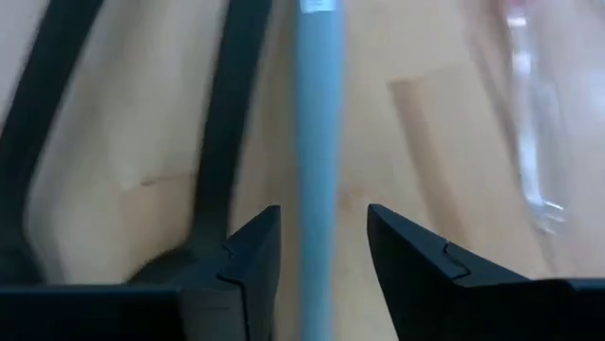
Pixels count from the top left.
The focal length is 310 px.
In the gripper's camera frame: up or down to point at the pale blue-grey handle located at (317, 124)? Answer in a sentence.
To point right at the pale blue-grey handle, the image-frame shift for the gripper is up.

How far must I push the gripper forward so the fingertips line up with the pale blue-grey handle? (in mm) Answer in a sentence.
The forward distance from the fingertips along the gripper's axis to the pale blue-grey handle is 34 mm.

